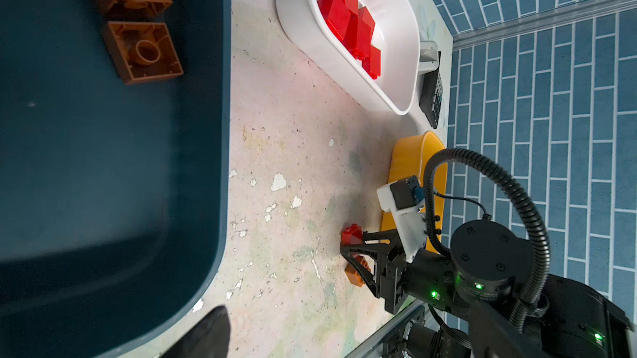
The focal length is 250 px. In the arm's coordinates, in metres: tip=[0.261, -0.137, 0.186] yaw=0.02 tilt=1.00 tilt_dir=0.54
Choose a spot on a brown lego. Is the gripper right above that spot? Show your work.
Brown lego: at (139, 42)
Spot straight below the gripper: (176, 240)
Error right in the image ≈ -0.018 m
Error up in the image ≈ 0.125 m
Image right, in the arm's axes = (cos(yaw), sin(yaw)) = (cos(0.02), sin(0.02)) = (1.000, 0.020)
Image up, in the arm's axes = (-sin(yaw), cos(yaw)) = (-0.020, 1.000)
Move = error right * image right + error up * image up = -0.018 * (1.000, 0.020) + 0.125 * (-0.020, 1.000) = (-0.020, 0.125) m
New position = tip + move = (0.261, -0.137) + (-0.020, 0.125) = (0.241, -0.012) m
Length of the move = sqrt((-0.020)^2 + 0.125^2) = 0.127 m
Lined up (within 0.02 m)? 0.127 >= 0.02, so no
